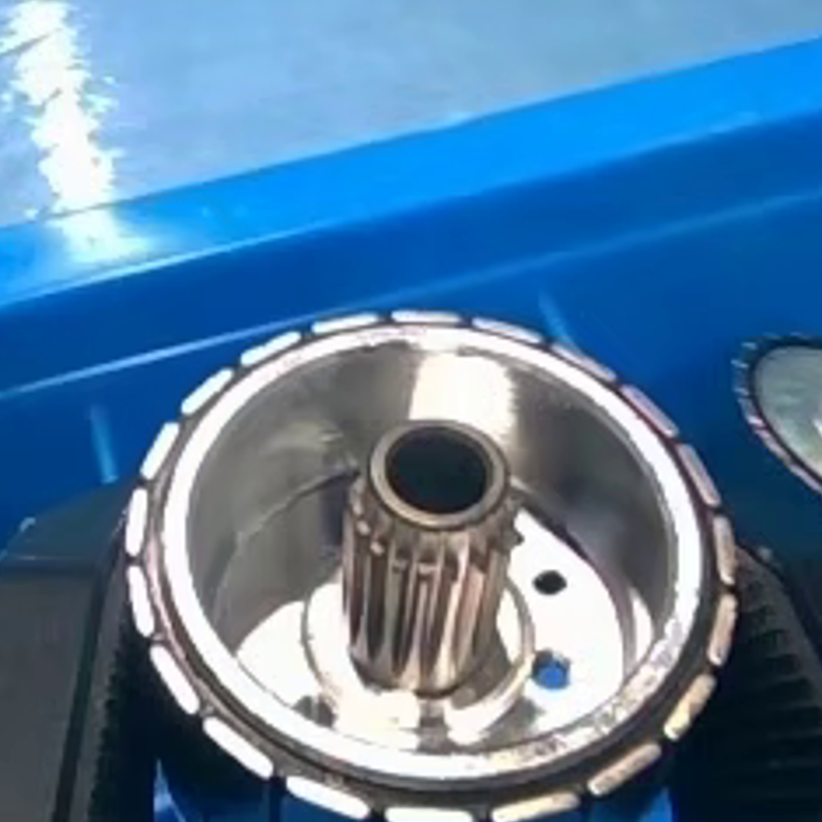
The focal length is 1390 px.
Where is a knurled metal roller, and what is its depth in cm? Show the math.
Location: (424, 561)
Endpoints: (141, 629), (729, 629)
Size in pixels = 729 − 141 = 588 px
Actual size ≈ 3.4 cm
Depth = focal length × actual size ÷ size in pixels = 1390 × 3.4 ÷ 588 = 8.0 cm
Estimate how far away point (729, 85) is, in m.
0.16
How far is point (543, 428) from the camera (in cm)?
9.1
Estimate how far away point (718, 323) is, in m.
0.17
